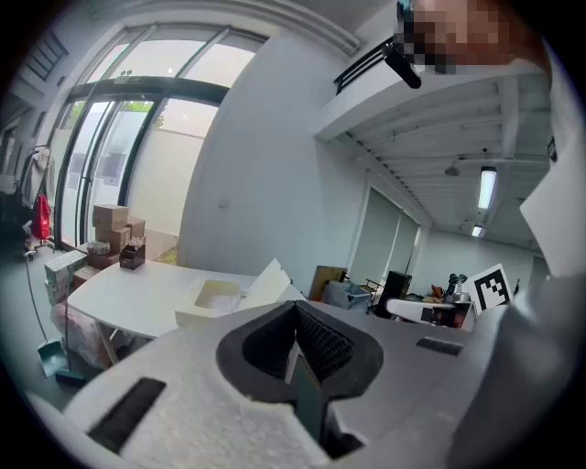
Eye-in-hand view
Query: distance from pixel (334, 147) to pixel (238, 294)? Give it in m. Tell me briefly.
Result: About 2.1 m, straight-line.
Query: Which has the lower depth value, pixel (296, 227) or the box at (217, 297)? Answer in a sentence. Write "none" for anything that's not in the picture.
Result: It's the box at (217, 297).
Query: How much distance separates the camera from pixel (376, 258)? Give it in m. Answer in a sentence.
Result: It's 2.9 m away.
